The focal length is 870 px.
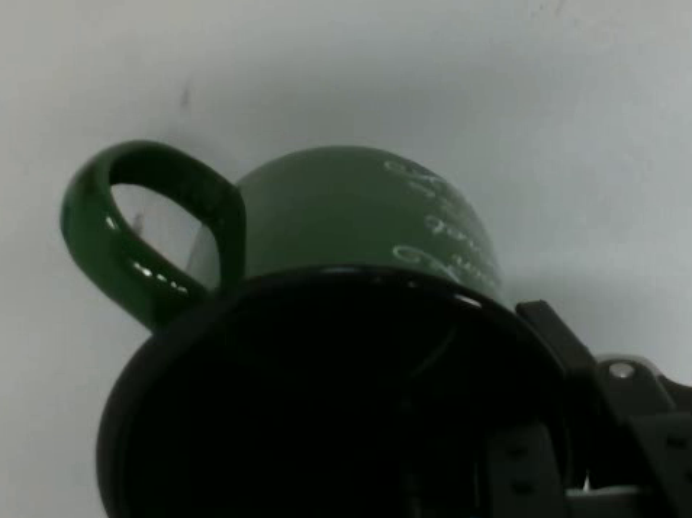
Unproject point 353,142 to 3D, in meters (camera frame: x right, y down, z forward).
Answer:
(0.002, -0.035, 0.264)

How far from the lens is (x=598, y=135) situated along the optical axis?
0.833ft

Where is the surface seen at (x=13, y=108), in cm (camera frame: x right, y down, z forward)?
(-10.2, -4.7, 27.7)

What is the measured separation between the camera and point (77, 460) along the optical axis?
0.979 feet

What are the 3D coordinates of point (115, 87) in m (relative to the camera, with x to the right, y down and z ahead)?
(-0.070, -0.052, 0.270)

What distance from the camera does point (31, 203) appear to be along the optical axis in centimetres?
28.1

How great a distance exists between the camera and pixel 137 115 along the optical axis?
0.27m

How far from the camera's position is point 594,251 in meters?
0.26

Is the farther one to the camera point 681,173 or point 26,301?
point 26,301

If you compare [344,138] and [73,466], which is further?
[73,466]

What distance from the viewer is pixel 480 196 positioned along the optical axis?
0.26m

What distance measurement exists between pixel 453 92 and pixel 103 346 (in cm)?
13.8

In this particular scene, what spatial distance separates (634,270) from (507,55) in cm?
7.4

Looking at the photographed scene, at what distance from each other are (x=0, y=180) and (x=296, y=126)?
96mm

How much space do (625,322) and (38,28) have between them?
0.652 ft

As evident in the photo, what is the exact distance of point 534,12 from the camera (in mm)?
250

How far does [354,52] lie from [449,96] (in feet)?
0.10

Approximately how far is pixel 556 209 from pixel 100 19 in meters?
0.15

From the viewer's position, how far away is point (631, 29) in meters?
0.25

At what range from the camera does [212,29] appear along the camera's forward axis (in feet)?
0.86
